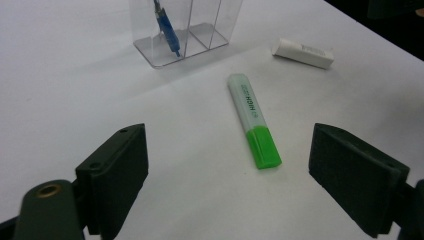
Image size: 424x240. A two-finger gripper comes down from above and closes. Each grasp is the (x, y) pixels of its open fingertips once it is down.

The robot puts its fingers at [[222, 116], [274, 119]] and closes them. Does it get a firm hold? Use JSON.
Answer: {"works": true}

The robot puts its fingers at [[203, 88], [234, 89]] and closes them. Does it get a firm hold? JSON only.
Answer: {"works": false, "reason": "finger_hits_object"}

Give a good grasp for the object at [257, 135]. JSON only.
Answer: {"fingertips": [[230, 118], [267, 116]]}

